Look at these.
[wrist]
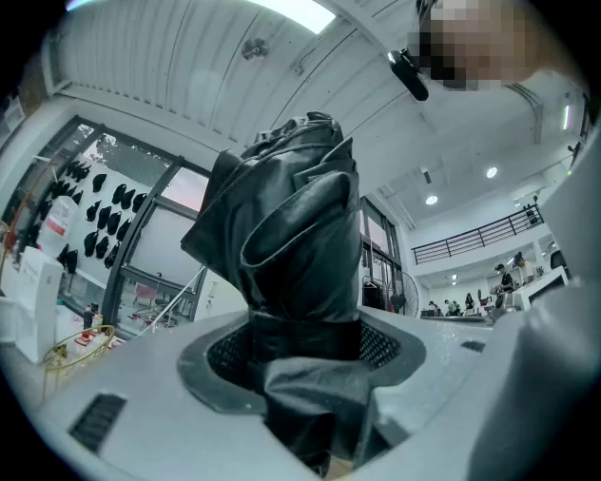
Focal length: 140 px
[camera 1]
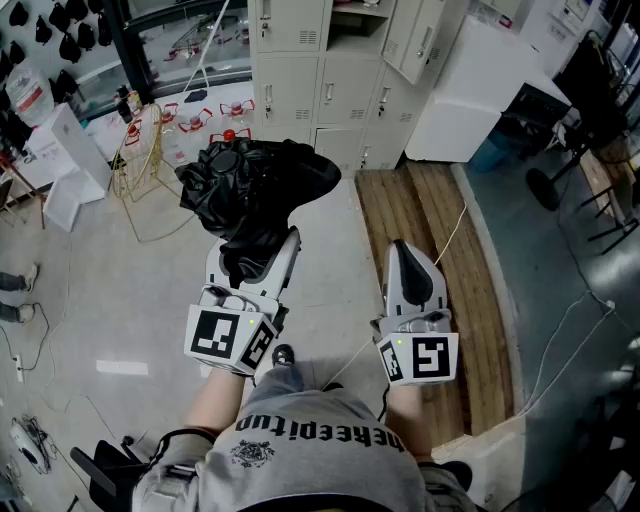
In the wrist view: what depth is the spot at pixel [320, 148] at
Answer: about 3.3 in
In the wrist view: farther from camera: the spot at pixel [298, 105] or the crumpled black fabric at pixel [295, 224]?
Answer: the spot at pixel [298, 105]
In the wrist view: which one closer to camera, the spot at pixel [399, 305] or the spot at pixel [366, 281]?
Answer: the spot at pixel [399, 305]
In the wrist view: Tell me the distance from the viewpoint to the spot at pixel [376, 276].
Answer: about 136.2 in
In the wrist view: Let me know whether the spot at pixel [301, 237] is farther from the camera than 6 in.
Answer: no
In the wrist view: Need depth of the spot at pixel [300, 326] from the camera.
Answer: about 3.0 in
